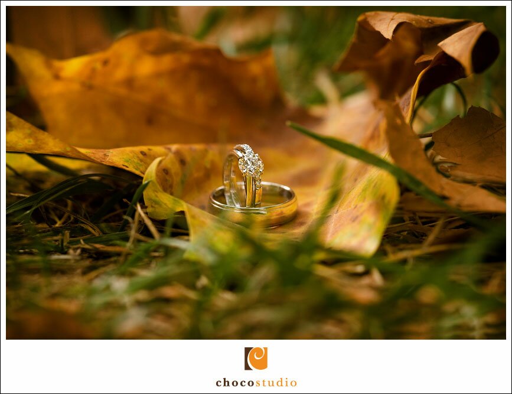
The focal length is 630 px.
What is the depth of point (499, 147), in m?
0.15
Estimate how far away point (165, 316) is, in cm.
13.0
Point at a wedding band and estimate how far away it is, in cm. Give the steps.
Location: (263, 214)
Edges: (209, 208), (296, 204)
Size in the image = sqrt((296 - 209)^2 + (208 - 204)^2) = 87 px
Physical size: about 2.3 cm
Depth = focal length * physical size / size in the image = 630 * 2.3 / 87 = 16.7 cm
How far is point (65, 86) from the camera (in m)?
0.19
